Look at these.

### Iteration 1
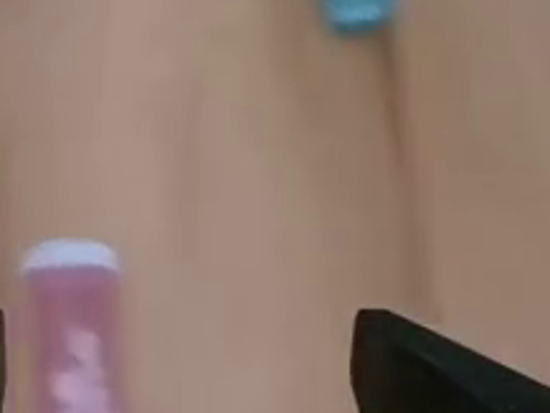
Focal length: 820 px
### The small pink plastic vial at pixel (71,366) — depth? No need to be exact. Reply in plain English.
The photo places the small pink plastic vial at pixel (71,366) at a depth of 226 mm.


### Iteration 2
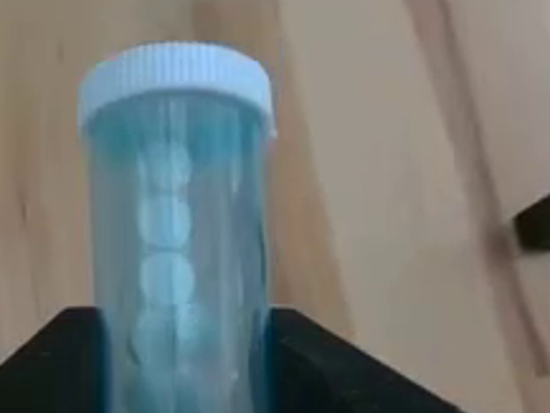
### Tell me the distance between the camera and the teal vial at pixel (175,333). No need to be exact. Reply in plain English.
The range from the camera to the teal vial at pixel (175,333) is 92 mm.

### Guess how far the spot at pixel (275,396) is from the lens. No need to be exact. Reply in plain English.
The photo places the spot at pixel (275,396) at a depth of 100 mm.

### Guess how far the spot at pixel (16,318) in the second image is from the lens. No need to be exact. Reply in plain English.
From the lens, the spot at pixel (16,318) in the second image is about 199 mm away.

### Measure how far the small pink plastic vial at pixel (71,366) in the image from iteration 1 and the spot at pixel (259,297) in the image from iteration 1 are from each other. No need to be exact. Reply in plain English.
In the real scene, the small pink plastic vial at pixel (71,366) in the image from iteration 1 and the spot at pixel (259,297) in the image from iteration 1 are separated by 58 mm, point to point.

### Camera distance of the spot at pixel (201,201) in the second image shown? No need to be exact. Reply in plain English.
Looking through the camera, the spot at pixel (201,201) in the second image shown is about 96 mm away.

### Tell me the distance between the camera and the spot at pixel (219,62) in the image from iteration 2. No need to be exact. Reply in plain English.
Relative to the camera, the spot at pixel (219,62) in the image from iteration 2 sits at a depth of 97 mm.

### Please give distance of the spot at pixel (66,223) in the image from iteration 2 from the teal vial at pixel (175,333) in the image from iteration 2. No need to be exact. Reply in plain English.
The spot at pixel (66,223) in the image from iteration 2 and the teal vial at pixel (175,333) in the image from iteration 2 sit about 128 mm from each other.

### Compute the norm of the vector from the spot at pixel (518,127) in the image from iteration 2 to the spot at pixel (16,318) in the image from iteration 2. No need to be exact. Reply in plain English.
The Euclidean distance from the spot at pixel (518,127) in the image from iteration 2 to the spot at pixel (16,318) in the image from iteration 2 measures 162 mm.

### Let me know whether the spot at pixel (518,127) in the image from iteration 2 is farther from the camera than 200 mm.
Yes

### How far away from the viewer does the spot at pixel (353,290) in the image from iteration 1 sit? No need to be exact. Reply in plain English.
From the lens, the spot at pixel (353,290) in the image from iteration 1 is about 251 mm away.

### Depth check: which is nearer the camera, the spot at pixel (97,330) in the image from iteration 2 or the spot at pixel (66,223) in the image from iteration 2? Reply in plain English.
Measured from the camera, the closer of the spot at pixel (97,330) in the image from iteration 2 and the spot at pixel (66,223) in the image from iteration 2 is the spot at pixel (97,330) in the image from iteration 2.

